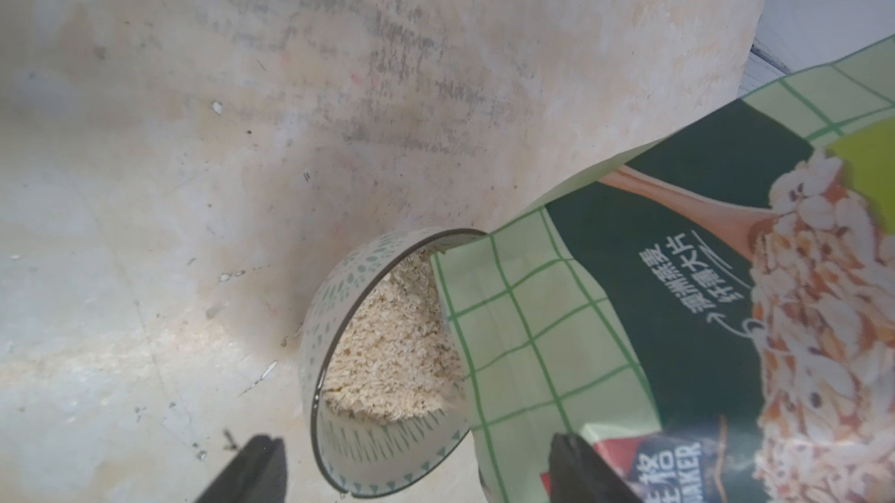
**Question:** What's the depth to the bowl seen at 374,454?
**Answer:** The bowl seen at 374,454 sits about 19.6 cm away.

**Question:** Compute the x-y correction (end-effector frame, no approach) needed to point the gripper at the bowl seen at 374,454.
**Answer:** Shift 1.4 cm to the left and 9.6 cm down.

